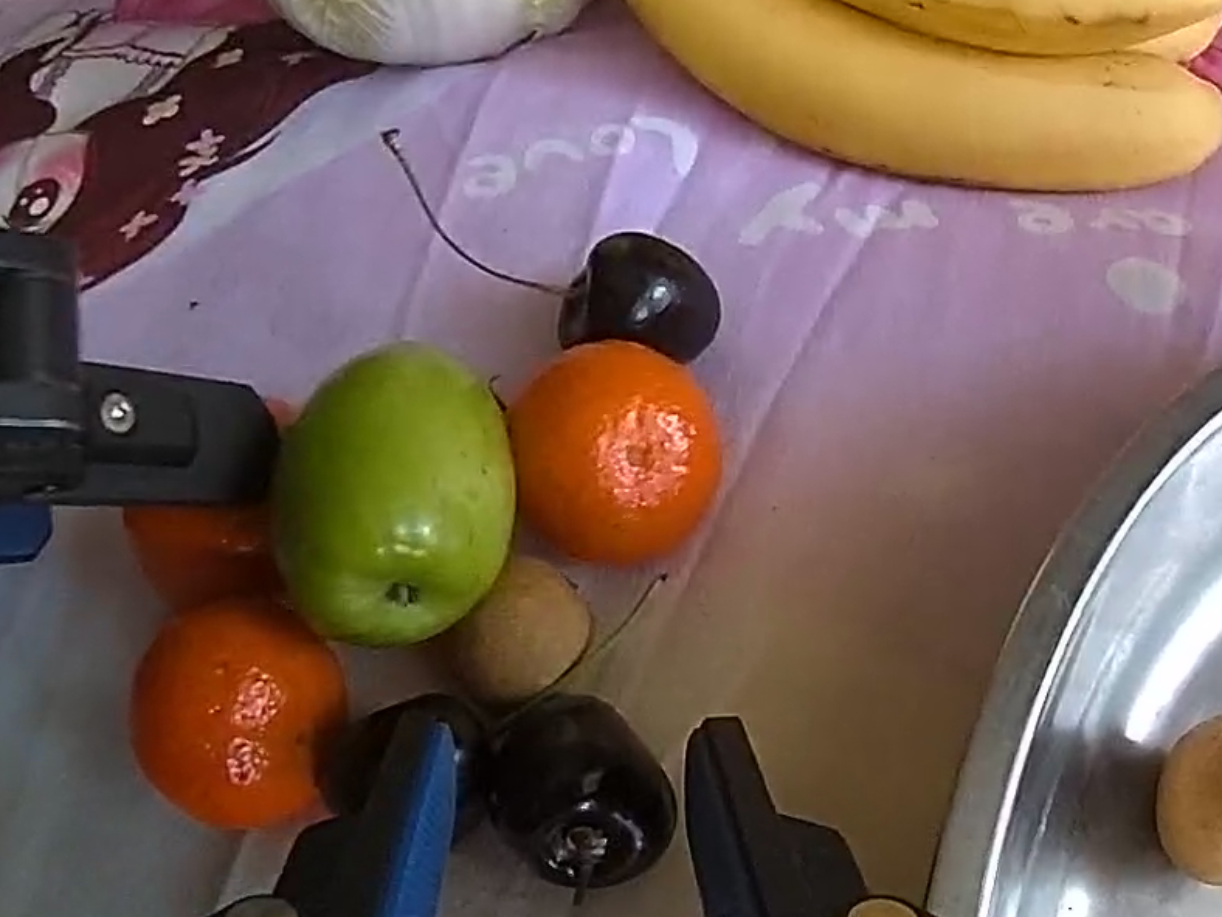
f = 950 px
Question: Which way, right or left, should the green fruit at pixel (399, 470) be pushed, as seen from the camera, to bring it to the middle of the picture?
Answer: right

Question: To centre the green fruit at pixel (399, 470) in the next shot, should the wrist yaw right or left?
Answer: left

